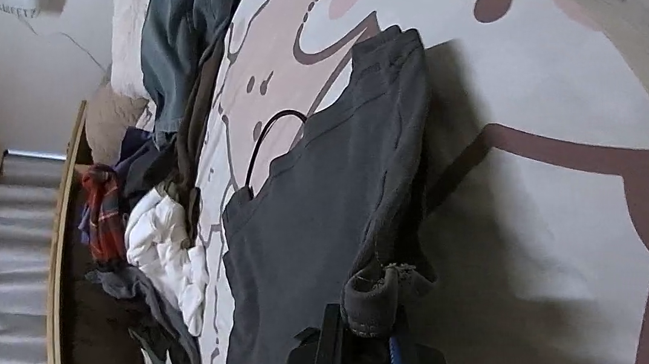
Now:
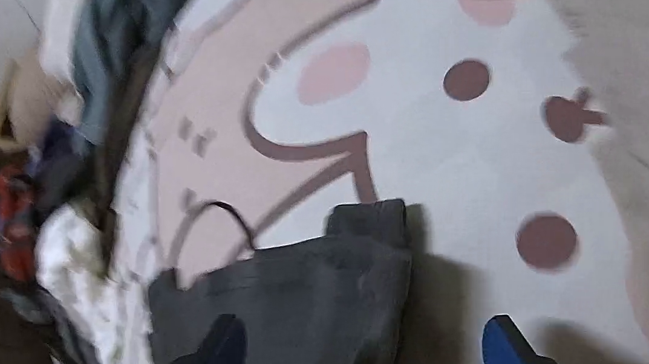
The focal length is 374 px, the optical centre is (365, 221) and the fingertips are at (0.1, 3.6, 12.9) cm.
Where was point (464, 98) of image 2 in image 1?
out of view
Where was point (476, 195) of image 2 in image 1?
[444, 5]
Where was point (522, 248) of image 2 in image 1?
[478, 16]
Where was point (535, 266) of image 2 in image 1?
[489, 21]
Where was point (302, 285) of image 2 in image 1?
[342, 122]
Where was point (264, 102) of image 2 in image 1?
[306, 33]
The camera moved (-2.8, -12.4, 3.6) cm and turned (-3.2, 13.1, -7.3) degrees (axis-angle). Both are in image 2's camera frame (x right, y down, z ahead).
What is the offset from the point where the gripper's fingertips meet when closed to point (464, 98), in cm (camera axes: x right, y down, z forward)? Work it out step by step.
In image 1: out of view, so can't triangulate
Depth by eye ≈ 16.5 cm
Right of the camera ≈ 4.7 cm
Down from the camera ≈ -5.8 cm
From the fingertips = (right, down, depth) − fingertips = (4.7, -5.8, 16.5) − (0.1, 3.6, 12.9) = (4.6, -9.4, 3.6) cm
Between the fingers? no
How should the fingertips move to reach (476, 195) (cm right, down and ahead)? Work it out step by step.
In image 1: (444, 5)
Lens distortion: too large to triangulate
Depth by eye ≈ 15.6 cm
Right of the camera ≈ 4.8 cm
Down from the camera ≈ -1.1 cm
From the fingertips = (right, down, depth) − fingertips = (4.8, -1.1, 15.6) − (0.1, 3.6, 12.9) = (4.7, -4.7, 2.7) cm
Between the fingers? no
